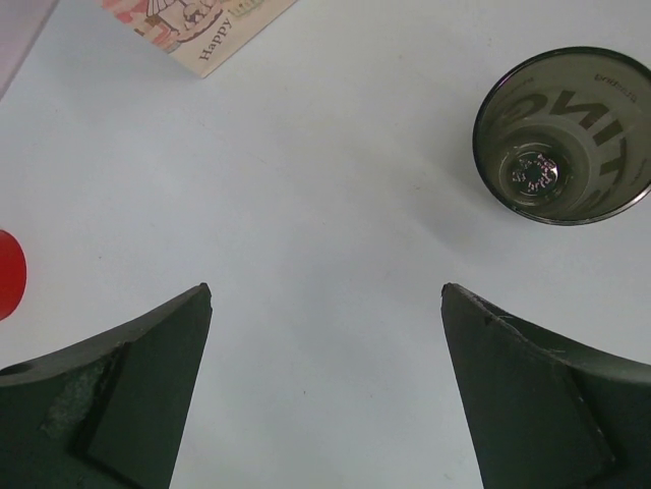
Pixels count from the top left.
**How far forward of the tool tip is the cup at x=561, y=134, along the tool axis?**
Approx. 5.6 in

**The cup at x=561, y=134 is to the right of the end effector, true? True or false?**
True

